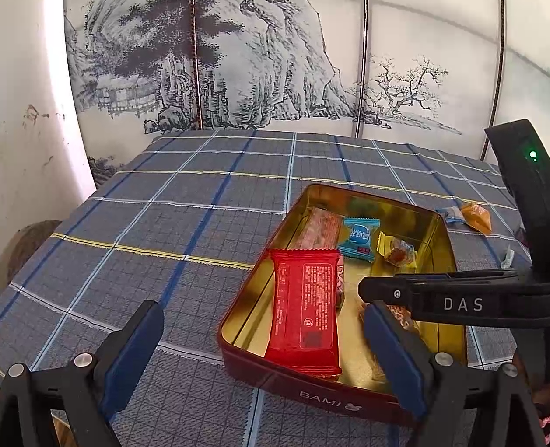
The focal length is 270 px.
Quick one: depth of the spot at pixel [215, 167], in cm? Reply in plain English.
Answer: 49.2 cm from the camera.
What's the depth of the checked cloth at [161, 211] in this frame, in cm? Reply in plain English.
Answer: 36.7 cm or so.
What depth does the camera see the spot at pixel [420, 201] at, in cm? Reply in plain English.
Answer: 41.2 cm.
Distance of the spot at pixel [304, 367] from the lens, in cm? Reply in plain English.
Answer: 18.2 cm from the camera.
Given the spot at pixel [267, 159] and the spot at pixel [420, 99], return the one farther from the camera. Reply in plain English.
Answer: The spot at pixel [420, 99] is further away.
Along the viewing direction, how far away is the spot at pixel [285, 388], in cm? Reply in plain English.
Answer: I'd say 15.6 cm.
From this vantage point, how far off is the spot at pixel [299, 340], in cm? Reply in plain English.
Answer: Its depth is about 19.0 cm.
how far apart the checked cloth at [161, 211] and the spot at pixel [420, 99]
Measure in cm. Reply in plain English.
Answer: 80.5 cm or so.
